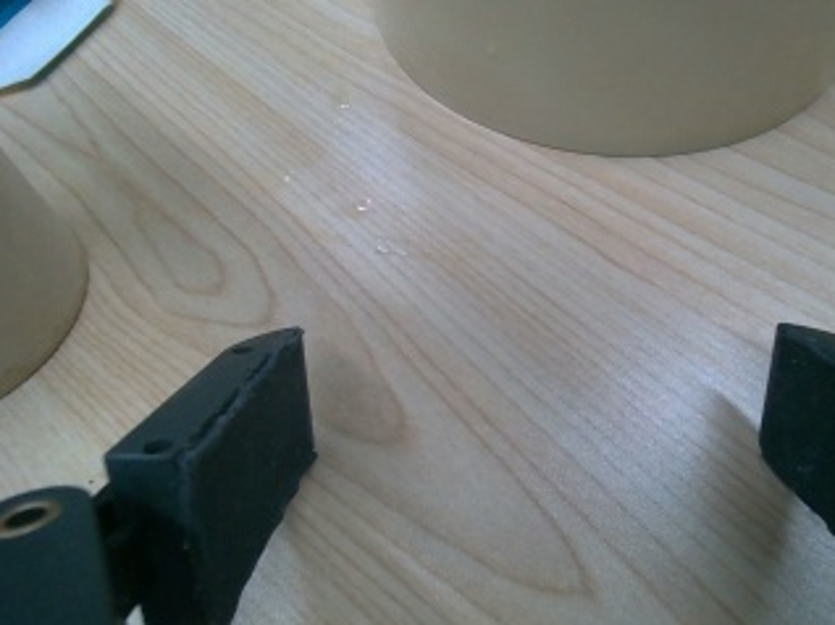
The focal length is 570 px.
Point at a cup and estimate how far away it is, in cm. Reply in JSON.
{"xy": [613, 77], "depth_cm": 11.4}
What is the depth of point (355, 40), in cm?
15.5
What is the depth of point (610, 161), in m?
0.133
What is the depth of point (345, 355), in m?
0.109
